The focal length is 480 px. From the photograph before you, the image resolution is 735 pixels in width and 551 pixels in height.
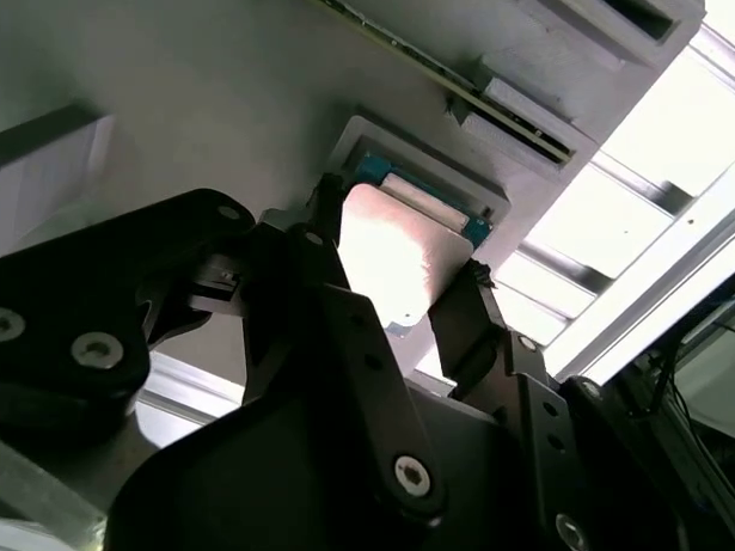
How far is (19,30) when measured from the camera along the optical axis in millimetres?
139

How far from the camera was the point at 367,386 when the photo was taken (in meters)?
0.07

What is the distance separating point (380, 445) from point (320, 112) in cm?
11.4

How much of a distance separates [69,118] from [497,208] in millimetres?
135

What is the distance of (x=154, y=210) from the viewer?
0.309 feet

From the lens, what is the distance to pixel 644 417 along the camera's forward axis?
2.989 feet

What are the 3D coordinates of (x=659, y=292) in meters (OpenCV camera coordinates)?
(0.116, 0.007, 0.188)

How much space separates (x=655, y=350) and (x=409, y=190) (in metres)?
1.26

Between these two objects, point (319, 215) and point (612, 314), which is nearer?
point (319, 215)

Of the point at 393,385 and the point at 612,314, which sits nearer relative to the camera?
the point at 393,385

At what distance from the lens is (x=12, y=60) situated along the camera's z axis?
0.472ft

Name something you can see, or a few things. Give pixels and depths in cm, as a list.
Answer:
- cpu (403, 259): 14.5 cm

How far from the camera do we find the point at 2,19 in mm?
138

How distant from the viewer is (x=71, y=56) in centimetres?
14.2

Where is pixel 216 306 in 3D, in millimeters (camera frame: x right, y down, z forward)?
(-33, 7, 102)

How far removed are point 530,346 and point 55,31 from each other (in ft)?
0.54

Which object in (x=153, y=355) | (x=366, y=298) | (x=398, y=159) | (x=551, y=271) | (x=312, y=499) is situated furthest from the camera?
(x=153, y=355)

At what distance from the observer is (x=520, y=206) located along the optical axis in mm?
163
